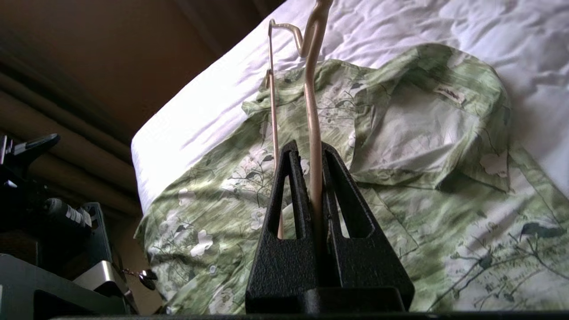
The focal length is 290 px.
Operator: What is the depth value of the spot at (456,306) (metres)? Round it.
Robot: 0.30
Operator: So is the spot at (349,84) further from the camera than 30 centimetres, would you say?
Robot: Yes.
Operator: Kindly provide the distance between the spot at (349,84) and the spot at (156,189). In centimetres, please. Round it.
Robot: 48
